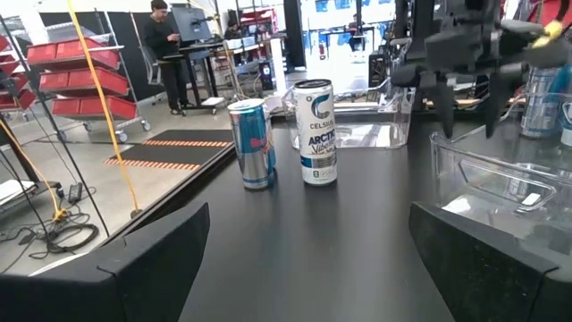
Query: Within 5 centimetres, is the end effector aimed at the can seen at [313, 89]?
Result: Yes.
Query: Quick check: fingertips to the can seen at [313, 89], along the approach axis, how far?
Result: Approx. 32.1 centimetres.
